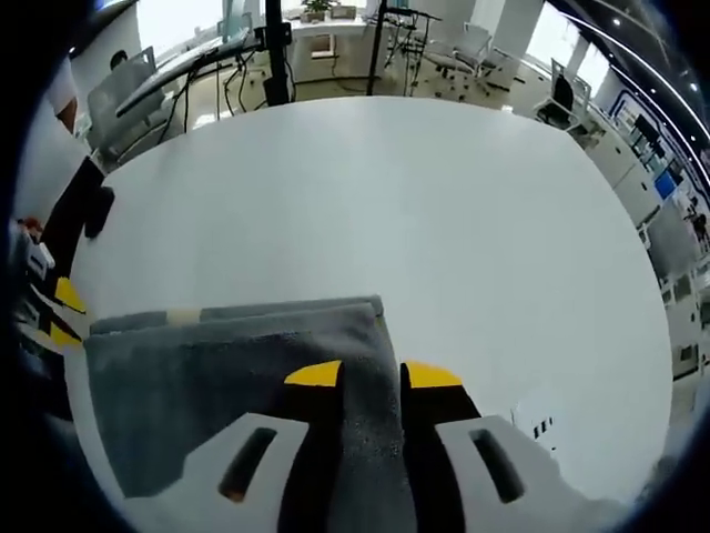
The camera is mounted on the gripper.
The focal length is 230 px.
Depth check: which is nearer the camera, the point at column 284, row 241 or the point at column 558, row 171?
point at column 284, row 241
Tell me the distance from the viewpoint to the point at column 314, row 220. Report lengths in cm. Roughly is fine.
20
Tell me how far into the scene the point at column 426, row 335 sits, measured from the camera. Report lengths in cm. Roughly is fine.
16
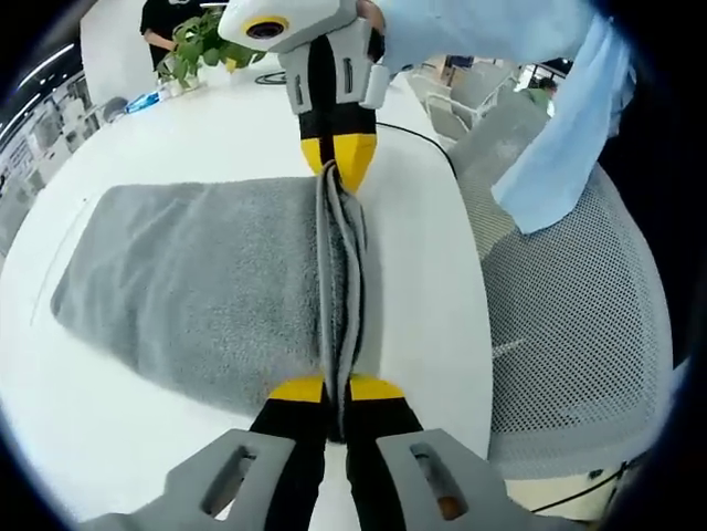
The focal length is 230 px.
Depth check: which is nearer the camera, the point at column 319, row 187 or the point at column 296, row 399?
point at column 296, row 399
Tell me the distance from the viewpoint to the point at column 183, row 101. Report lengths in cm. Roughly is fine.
40
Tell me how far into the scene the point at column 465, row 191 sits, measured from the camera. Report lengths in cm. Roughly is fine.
29
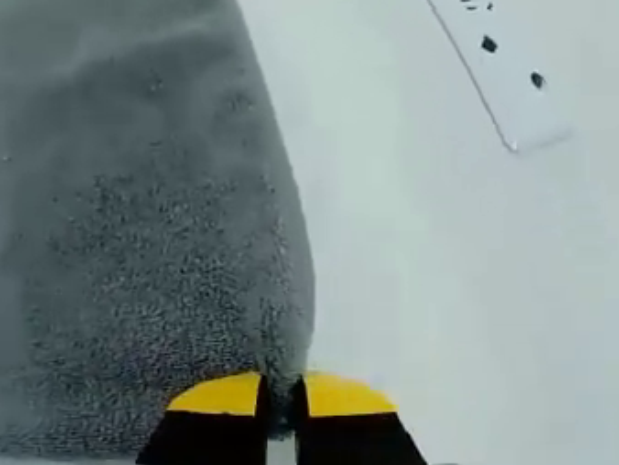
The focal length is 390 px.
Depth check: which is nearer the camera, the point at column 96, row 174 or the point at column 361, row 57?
point at column 96, row 174
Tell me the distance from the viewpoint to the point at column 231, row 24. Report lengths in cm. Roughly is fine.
15
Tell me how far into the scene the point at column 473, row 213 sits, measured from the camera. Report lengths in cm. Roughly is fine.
16
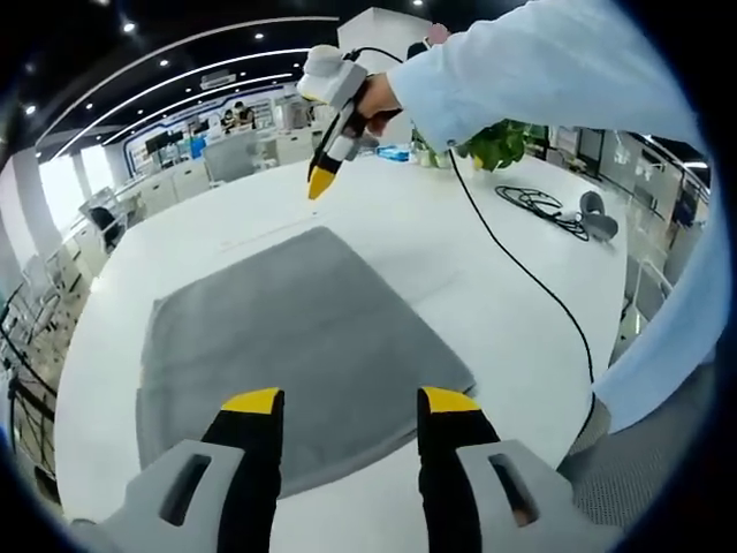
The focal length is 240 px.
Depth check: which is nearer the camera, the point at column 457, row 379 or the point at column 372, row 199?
point at column 457, row 379
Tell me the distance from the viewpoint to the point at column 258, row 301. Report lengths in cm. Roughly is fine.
31
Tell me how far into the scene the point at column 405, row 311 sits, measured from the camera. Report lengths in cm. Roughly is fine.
29
